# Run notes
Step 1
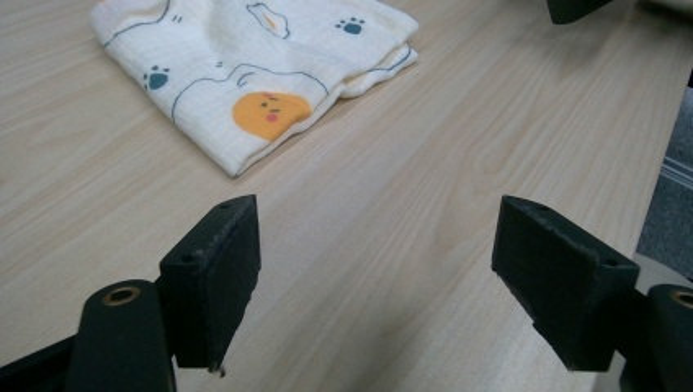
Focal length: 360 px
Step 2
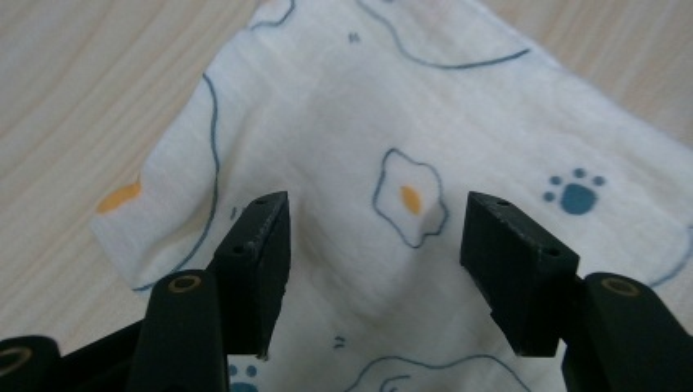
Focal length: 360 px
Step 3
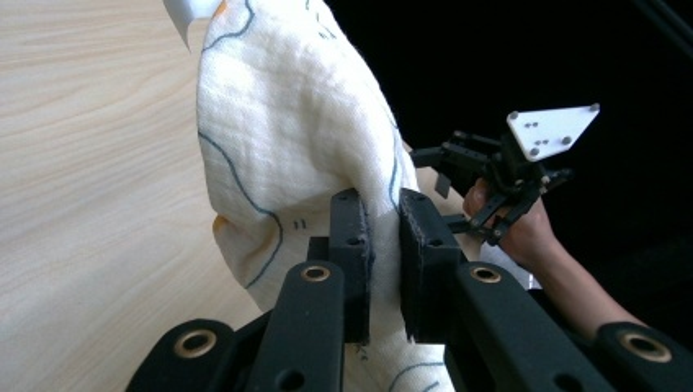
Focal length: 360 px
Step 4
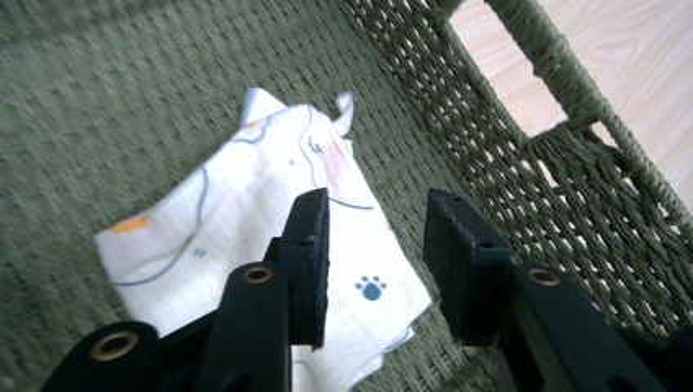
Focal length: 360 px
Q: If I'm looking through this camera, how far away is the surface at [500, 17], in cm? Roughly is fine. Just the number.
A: 17
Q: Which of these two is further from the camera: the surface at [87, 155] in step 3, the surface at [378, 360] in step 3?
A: surface at [87, 155] in step 3
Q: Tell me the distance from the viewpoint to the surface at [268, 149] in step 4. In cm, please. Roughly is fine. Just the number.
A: 21
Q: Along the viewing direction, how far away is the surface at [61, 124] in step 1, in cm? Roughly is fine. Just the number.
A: 18
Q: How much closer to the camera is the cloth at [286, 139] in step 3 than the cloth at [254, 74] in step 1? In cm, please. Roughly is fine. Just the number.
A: 8
